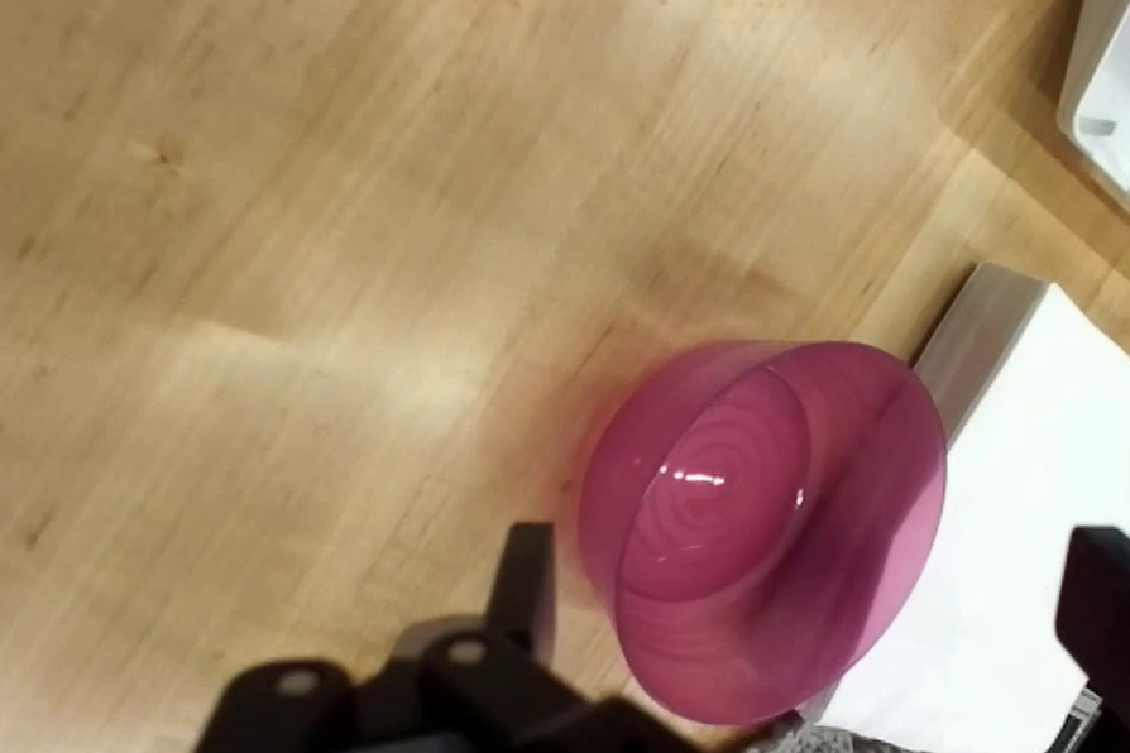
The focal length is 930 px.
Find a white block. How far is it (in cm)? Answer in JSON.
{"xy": [1045, 507], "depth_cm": 34.9}
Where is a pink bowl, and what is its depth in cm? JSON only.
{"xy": [766, 531], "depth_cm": 32.9}
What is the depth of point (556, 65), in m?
0.227
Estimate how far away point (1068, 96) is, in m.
0.296
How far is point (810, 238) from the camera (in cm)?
28.8
